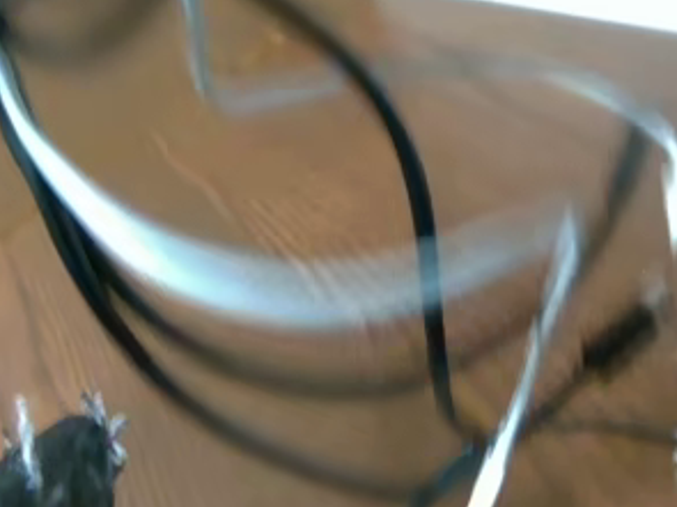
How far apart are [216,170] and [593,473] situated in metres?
0.487

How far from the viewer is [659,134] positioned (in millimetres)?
491

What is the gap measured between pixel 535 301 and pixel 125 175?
20.78 inches

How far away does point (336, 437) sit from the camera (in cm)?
43.3

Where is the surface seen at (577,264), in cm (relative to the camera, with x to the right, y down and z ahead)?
(14.4, 0.7, 44.3)

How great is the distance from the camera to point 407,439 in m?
0.410

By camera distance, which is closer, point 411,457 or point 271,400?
point 411,457

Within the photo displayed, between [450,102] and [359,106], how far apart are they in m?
0.102

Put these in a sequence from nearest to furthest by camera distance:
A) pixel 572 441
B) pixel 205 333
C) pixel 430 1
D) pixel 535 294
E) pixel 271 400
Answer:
pixel 572 441 < pixel 535 294 < pixel 271 400 < pixel 205 333 < pixel 430 1

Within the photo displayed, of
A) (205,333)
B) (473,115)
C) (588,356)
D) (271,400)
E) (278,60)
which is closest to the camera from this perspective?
(588,356)

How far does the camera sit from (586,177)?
0.493 m

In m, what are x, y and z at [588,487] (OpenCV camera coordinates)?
(0.116, 0.108, 0.345)

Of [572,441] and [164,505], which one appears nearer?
[572,441]

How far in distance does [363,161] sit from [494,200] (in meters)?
0.146

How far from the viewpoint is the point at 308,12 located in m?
0.922

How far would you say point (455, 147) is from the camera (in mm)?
586

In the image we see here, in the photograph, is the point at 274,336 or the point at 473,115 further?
the point at 473,115

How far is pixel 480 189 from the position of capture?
53.4cm

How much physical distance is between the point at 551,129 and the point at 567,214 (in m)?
0.098

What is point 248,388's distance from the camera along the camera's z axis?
49.4 cm

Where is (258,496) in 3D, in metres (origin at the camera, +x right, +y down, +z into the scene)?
(-0.044, 0.135, 0.429)

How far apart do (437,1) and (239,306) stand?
1.422 ft

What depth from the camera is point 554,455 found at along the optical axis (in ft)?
1.194
